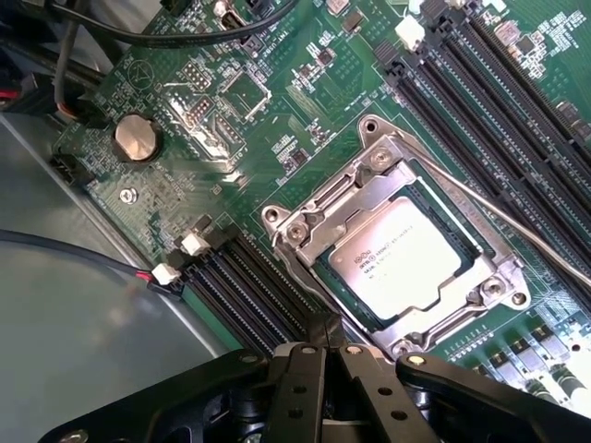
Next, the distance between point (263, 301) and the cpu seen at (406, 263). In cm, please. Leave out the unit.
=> 6.6
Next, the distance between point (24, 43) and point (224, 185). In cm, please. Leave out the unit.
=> 11.8
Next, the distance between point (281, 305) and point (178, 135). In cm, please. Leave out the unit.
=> 9.1
